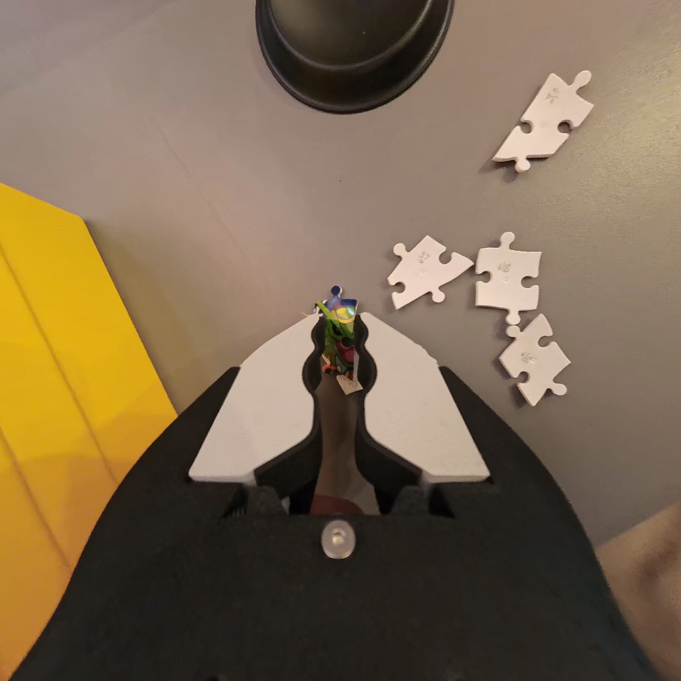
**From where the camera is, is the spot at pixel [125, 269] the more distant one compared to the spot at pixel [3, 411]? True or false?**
True.

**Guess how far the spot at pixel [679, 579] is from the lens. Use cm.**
Roughly 14.3 cm.

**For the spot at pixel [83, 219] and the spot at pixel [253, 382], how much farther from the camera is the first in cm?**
Roughly 7.3 cm.

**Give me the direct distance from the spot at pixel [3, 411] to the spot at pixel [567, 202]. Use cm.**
Roughly 22.8 cm.

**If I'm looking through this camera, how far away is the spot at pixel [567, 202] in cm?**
Roughly 13.0 cm.

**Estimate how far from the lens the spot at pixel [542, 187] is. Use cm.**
Roughly 13.1 cm.

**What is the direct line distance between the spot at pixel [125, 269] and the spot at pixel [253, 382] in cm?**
Roughly 13.0 cm.

